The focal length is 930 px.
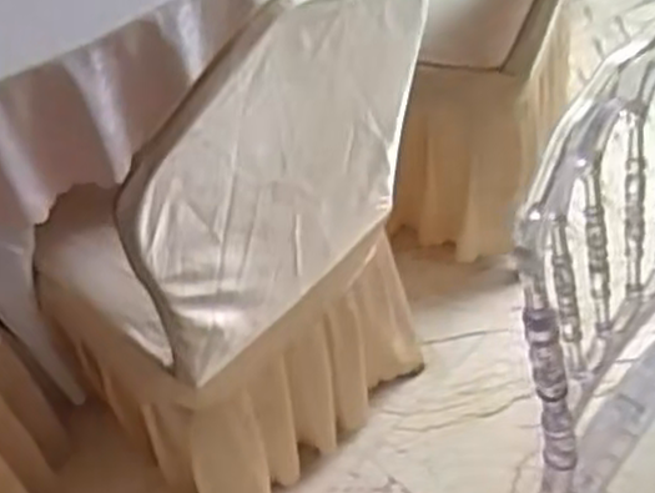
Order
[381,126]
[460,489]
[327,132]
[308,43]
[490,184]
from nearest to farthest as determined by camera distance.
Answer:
[308,43]
[327,132]
[381,126]
[460,489]
[490,184]

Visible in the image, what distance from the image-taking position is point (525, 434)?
1.683 meters

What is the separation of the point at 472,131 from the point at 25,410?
0.944 meters

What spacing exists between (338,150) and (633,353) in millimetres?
473

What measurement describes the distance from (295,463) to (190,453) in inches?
11.65

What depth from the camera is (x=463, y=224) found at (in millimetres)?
1895

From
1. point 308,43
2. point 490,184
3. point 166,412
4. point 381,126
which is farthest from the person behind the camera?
point 490,184

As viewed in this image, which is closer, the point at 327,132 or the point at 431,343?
the point at 327,132

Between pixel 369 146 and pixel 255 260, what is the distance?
203 millimetres

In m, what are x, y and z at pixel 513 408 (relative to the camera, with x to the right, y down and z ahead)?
(0.340, 0.297, 1.719)

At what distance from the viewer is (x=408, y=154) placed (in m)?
1.909

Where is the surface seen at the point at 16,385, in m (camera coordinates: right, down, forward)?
(-0.515, 0.230, 1.508)

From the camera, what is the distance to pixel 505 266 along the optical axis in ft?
6.279

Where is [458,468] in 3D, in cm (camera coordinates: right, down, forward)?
(23.1, 39.3, 165.6)

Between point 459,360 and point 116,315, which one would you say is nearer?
point 116,315

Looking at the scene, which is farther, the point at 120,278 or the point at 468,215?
the point at 468,215

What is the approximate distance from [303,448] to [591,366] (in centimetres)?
77.5

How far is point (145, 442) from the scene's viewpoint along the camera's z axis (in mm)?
1686

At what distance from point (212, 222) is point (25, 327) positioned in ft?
2.242

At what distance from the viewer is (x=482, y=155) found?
1.768m

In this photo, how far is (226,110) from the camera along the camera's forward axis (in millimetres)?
841

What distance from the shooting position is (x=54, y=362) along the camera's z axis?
5.295 feet

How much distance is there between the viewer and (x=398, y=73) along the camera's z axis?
107.7cm
